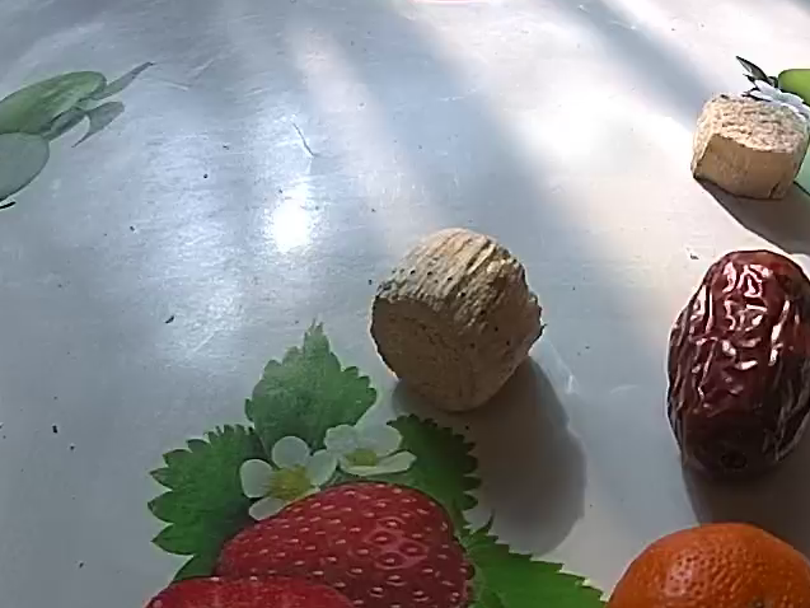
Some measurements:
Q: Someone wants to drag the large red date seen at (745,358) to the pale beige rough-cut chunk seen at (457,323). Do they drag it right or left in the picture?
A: Left
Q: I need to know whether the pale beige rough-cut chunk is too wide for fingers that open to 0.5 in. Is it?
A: Yes
